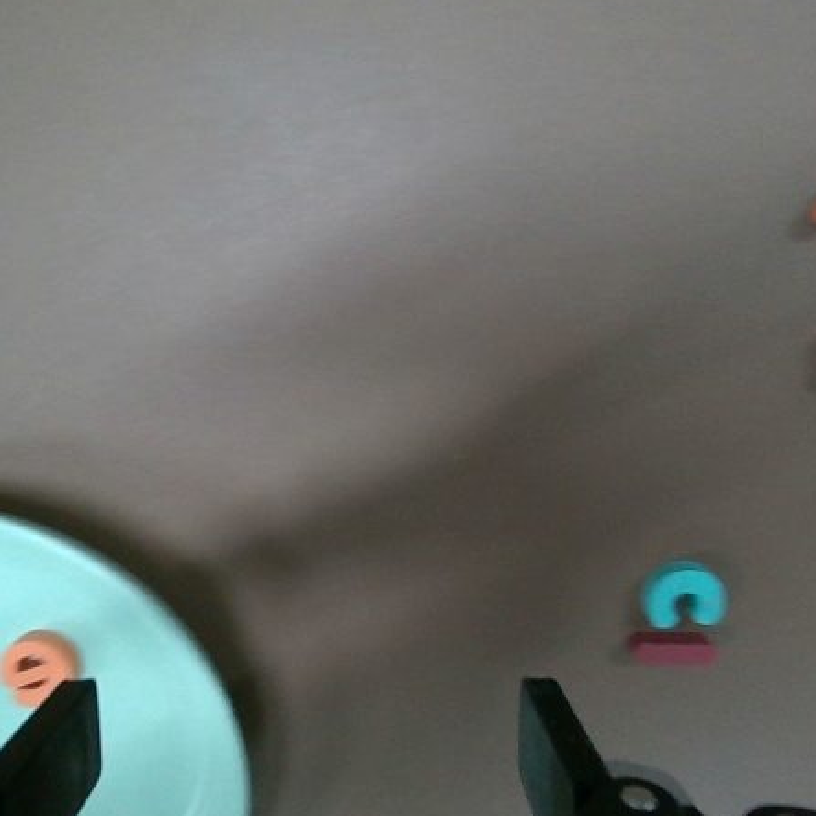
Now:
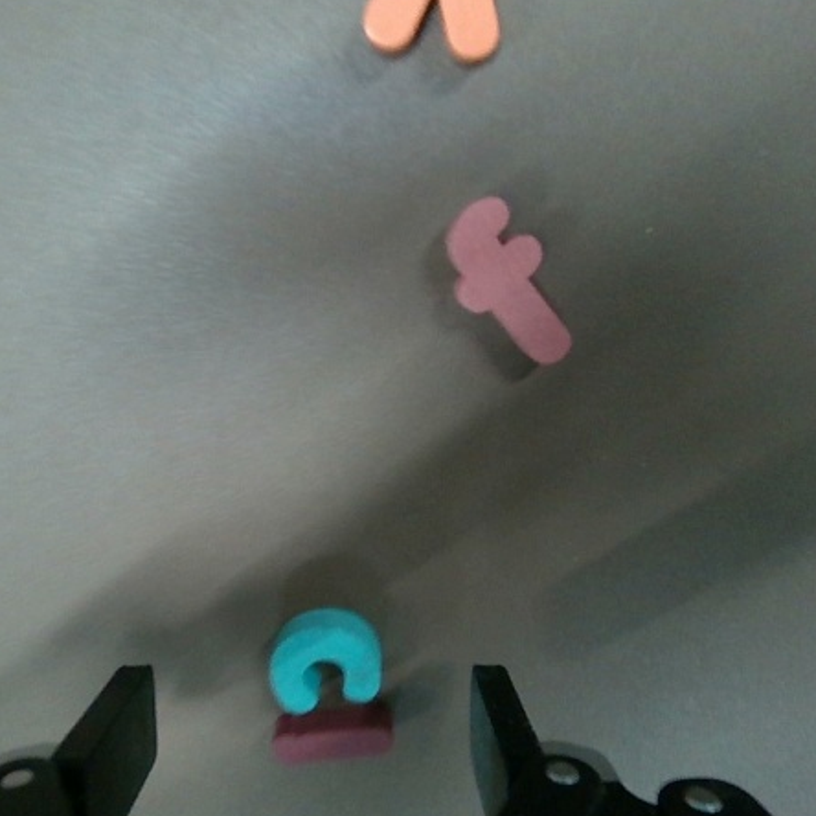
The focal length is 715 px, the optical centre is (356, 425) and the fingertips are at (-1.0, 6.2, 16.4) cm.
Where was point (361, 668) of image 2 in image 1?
[710, 602]
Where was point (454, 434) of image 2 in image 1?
[798, 455]
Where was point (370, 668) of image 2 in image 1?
[716, 602]
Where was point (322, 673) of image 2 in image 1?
[679, 603]
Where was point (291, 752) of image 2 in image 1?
[647, 655]
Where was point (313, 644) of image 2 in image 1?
[679, 582]
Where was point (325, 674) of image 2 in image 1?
[680, 604]
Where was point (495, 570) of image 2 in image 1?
[803, 548]
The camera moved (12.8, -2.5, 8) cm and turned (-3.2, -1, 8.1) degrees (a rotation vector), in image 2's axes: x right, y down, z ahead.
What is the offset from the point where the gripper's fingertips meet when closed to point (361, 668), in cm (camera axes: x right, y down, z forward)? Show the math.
In image 1: (710, 602)
Lens distortion: small
Without the rotation = (710, 602) rotated by (3.2, 1, -8.1) degrees = (741, 510)
Disparity in x = 741 - 361 = 380 px
Pixels from centre = 741 - 356 = 385 px
Depth = (focal length * move right - pixels from centre * move ahead) / disparity = (715 * 12.8 - 385 * 8) / 380 = (9152 - 3080) / 380 = 6072 / 380 = 16.0 cm
Right of the camera = (x - centre x) * depth / focal length = (361 - 356) * 16.0 / 715 = 0.1 cm
Down from the camera = (y - centre y) * depth / focal length = (668 - 425) * 16.0 / 715 = 5.4 cm
From the fingertips = (right, down, depth) - fingertips = (0.1, 5.4, 16.0) - (-1.0, 6.2, 16.4) = (1.1, -0.8, -0.4) cm
If I closed now, would that point be between the fingertips? yes
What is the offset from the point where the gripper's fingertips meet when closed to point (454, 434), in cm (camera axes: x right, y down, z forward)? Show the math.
In image 1: (798, 455)
Lens distortion: small
Without the rotation = (798, 455) rotated by (3.2, 1, -8.1) degrees = (813, 351)
Disparity in x = 813 - 454 = 359 px
Pixels from centre = 813 - 356 = 457 px
Depth = (focal length * move right - pixels from centre * move ahead) / disparity = (715 * 12.8 - 457 * 8) / 359 = (9152 - 3656) / 359 = 5496 / 359 = 15.3 cm
Right of the camera = (x - centre x) * depth / focal length = (454 - 356) * 15.3 / 715 = 2.1 cm
Down from the camera = (y - centre y) * depth / focal length = (434 - 425) * 15.3 / 715 = 0.2 cm
From the fingertips = (right, down, depth) - fingertips = (2.1, 0.2, 15.3) - (-1.0, 6.2, 16.4) = (3.1, -6.0, -1.1) cm
If I closed now, would that point be between the fingertips? no
